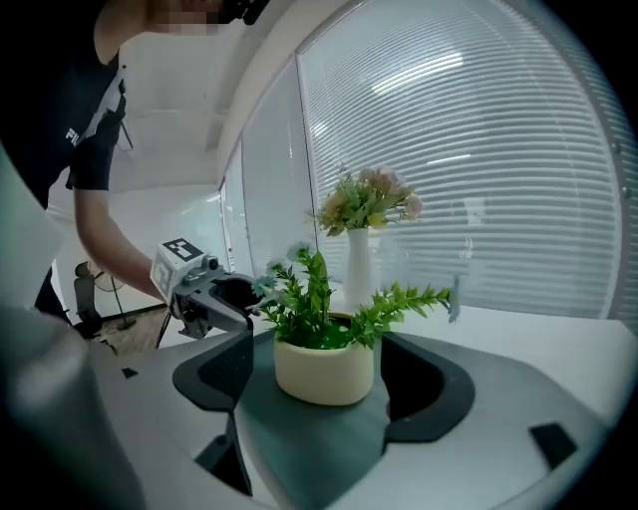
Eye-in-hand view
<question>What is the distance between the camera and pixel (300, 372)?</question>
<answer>12.4cm</answer>
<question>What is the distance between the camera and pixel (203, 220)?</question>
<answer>244.5cm</answer>
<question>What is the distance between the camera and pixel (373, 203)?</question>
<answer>30.8cm</answer>
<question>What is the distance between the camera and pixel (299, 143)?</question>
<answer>66.8cm</answer>
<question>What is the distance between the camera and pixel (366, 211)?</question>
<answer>31.3cm</answer>
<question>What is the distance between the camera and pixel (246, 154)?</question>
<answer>123.7cm</answer>
